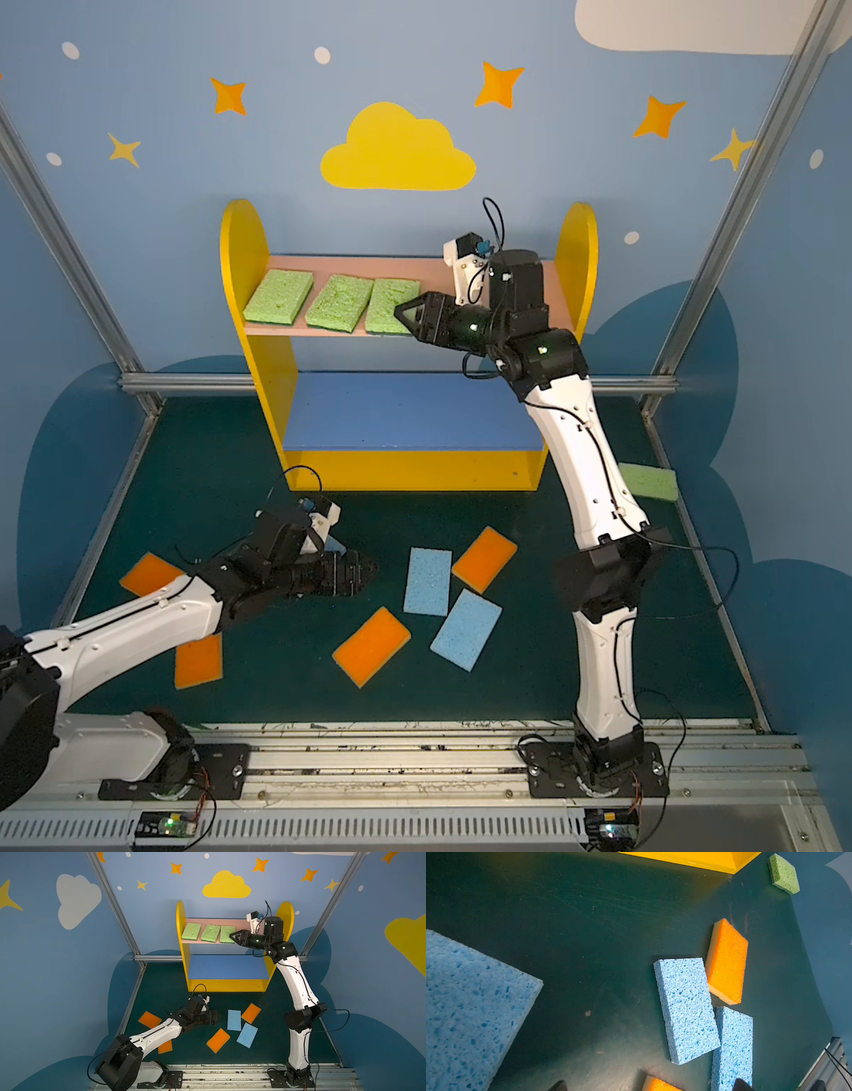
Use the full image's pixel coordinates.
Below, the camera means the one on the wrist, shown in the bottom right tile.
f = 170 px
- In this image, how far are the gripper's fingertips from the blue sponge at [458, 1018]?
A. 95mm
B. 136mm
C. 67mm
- B
